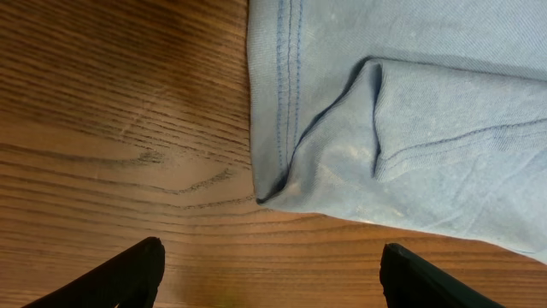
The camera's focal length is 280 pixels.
[request] So how far away from us is pixel x=272, y=287 in this picture?
(a) 60.4cm
(b) 19.9cm
(c) 105.2cm
(d) 34.7cm
[reply] b
[request] ok so pixel x=340, y=187 and pixel x=371, y=96, which one is further away from the camera in this shot
(a) pixel x=371, y=96
(b) pixel x=340, y=187
[reply] b
[request] depth from camera for pixel x=64, y=83
(a) 5.0cm
(b) 11.0cm
(c) 24.0cm
[reply] b
